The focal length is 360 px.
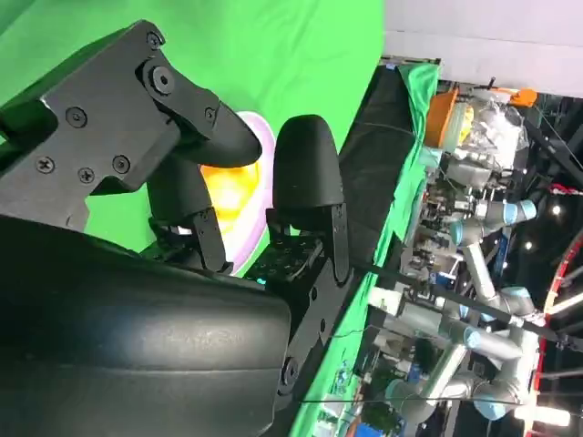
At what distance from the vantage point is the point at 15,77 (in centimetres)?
18.8

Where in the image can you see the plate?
[266,137]

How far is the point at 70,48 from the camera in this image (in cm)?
20.6
